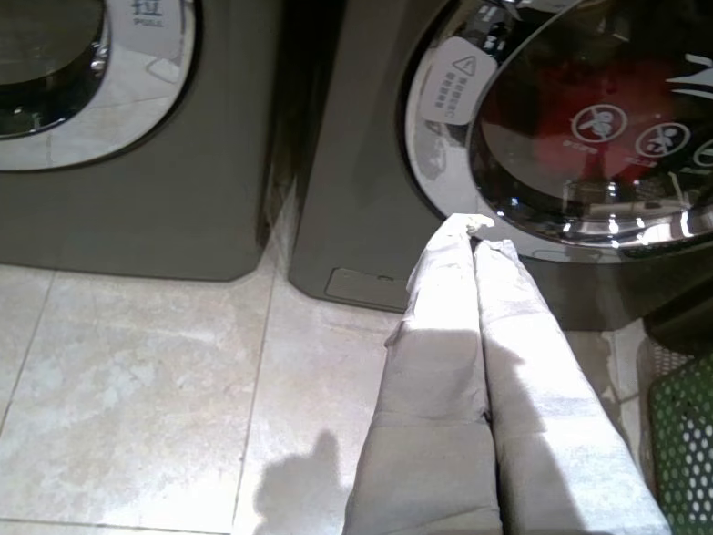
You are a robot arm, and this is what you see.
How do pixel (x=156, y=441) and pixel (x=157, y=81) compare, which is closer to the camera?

Pixel (x=157, y=81)

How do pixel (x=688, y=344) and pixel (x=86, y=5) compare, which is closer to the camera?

Pixel (x=86, y=5)

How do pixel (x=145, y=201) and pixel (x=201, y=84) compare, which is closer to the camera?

Pixel (x=201, y=84)

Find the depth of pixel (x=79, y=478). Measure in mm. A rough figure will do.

Approximately 891 mm

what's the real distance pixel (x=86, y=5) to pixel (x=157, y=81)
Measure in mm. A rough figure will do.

Approximately 87 mm

